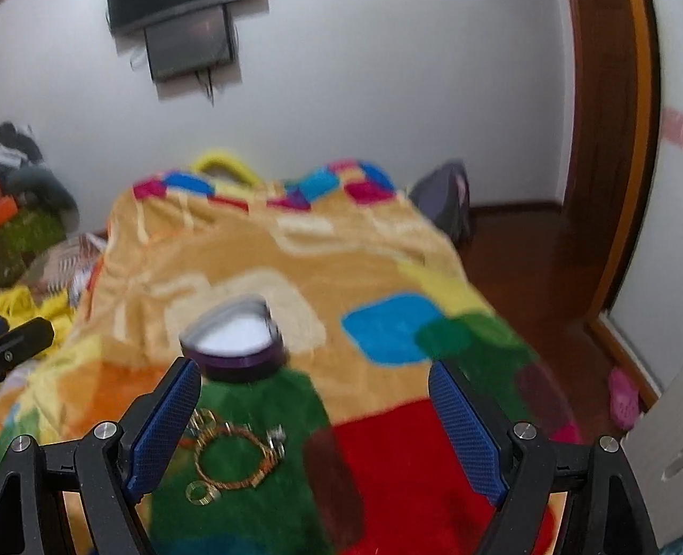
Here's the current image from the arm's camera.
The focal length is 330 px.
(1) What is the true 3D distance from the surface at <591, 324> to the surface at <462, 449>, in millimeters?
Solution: About 1301mm.
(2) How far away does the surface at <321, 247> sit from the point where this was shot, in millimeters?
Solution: About 472mm.
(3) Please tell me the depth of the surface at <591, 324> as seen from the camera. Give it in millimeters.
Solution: About 992mm.
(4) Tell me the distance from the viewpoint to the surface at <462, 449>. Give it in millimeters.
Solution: About 90mm.
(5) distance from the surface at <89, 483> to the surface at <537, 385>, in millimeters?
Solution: About 324mm.
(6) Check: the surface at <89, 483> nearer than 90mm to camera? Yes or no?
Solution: Yes.
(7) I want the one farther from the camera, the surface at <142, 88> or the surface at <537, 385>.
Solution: The surface at <142, 88>.
